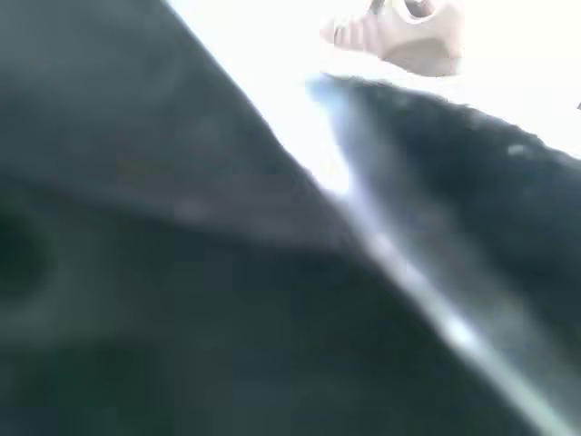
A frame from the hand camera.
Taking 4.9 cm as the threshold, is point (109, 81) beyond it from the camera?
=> yes
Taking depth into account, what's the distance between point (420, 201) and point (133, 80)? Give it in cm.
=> 6.2 cm
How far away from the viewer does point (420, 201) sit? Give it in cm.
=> 7.4 cm
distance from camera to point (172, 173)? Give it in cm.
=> 6.5 cm
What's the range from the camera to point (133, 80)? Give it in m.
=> 0.069 m
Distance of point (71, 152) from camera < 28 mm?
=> no
